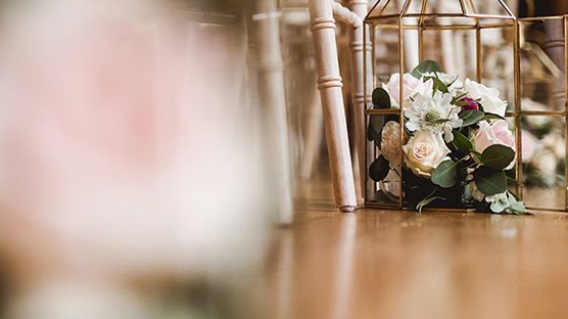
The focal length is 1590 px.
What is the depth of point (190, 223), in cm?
125.1
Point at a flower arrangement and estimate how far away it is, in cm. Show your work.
Pixel: (443, 142)
Edges: (378, 87), (523, 214)
Apparent span = √((523 - 378)² + (214 - 87)²) = 193 px
Physical span ≈ 29.2 cm
Depth = focal length × physical span / apparent span = 1590 × 29.2 / 193 = 240.6 cm
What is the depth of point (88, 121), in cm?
123.4
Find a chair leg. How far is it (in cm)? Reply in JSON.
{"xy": [267, 20], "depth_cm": 139.3}
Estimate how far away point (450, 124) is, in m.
2.402
